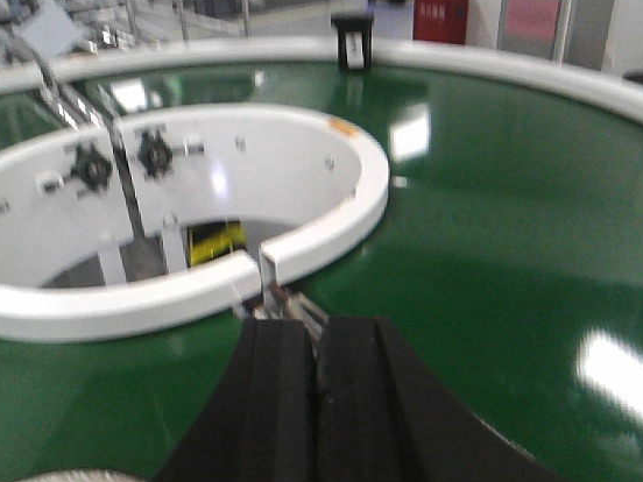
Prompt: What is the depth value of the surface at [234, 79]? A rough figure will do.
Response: I'd say 53 inches.

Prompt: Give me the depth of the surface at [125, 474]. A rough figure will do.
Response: Around 18 inches.

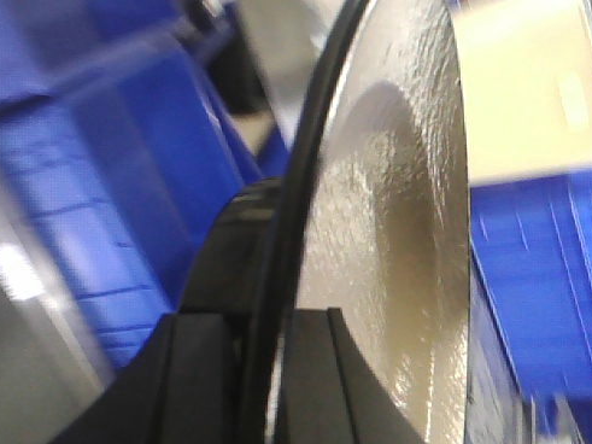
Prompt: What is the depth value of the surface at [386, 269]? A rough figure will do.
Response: I'd say 9 inches.

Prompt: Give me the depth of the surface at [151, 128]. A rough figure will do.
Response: Around 37 inches.

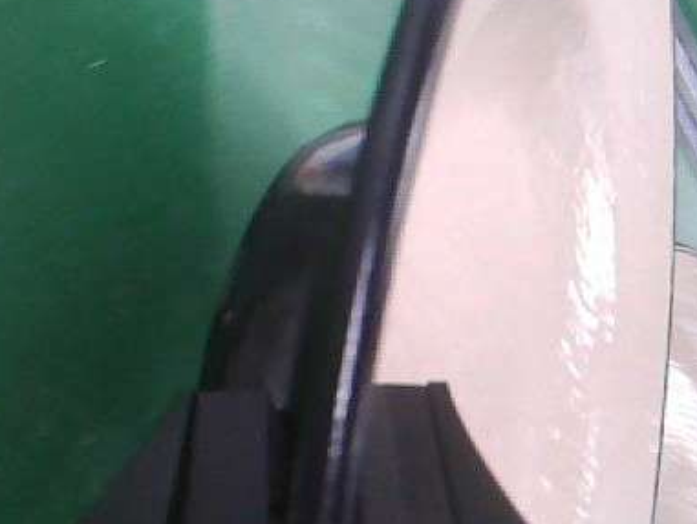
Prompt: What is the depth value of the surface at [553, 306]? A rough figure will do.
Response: I'd say 9 inches.

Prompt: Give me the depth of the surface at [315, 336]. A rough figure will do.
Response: Around 4 inches.

